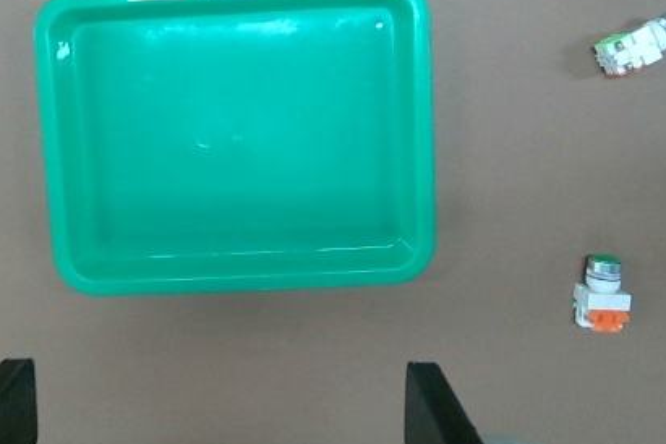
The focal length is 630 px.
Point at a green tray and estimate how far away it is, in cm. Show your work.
Pixel: (237, 143)
Edges: (45, 145), (431, 126)
Apparent size = sqrt((431 - 45)^2 + (145 - 126)^2) = 386 px
Actual size: about 33.0 cm
Depth = focal length * actual size / apparent size = 630 * 33.0 / 386 = 53.9 cm
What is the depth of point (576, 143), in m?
0.554
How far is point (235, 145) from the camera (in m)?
0.563
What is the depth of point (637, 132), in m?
0.552
